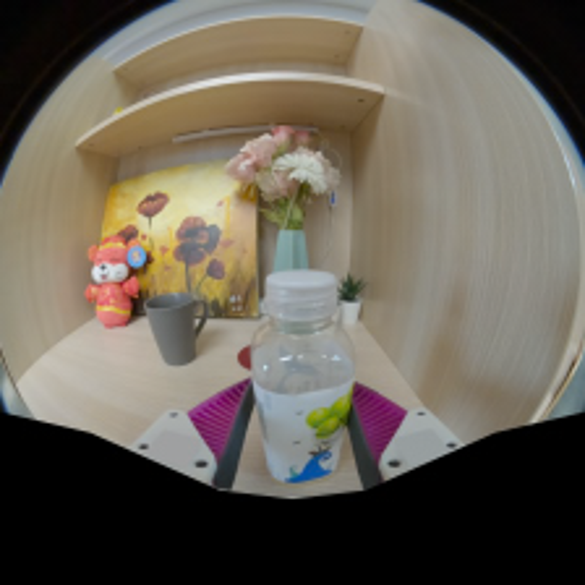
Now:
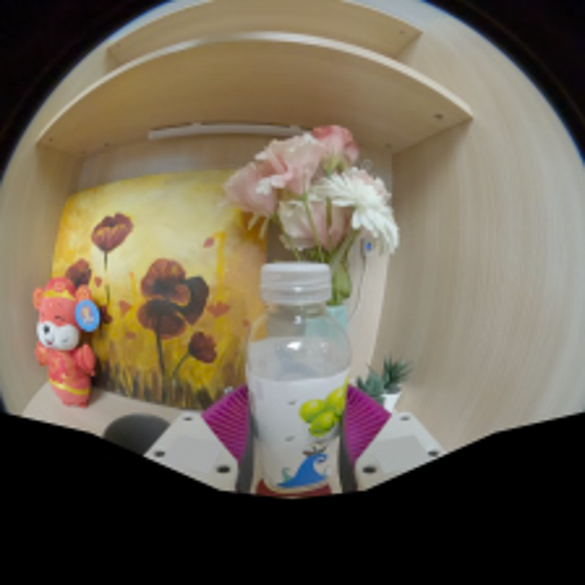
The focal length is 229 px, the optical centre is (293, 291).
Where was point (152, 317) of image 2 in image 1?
[183, 253]
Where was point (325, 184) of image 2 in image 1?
[278, 159]
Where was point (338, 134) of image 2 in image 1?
[283, 130]
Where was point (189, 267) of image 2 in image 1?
[208, 219]
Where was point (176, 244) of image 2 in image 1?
[199, 206]
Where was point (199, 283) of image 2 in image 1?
[214, 228]
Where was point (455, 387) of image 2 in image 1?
[388, 285]
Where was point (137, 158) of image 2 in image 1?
[165, 155]
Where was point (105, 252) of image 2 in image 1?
[149, 217]
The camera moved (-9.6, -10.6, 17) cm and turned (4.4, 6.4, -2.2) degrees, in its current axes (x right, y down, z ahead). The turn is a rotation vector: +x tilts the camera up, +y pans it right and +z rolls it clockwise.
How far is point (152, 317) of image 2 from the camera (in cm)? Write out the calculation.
Match in image 1: (183, 253)
Lens distortion: too large to triangulate
Depth ≈ 30.8 cm
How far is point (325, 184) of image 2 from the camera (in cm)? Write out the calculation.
Match in image 1: (278, 159)
Lens distortion: too large to triangulate
Depth ≈ 22.9 cm
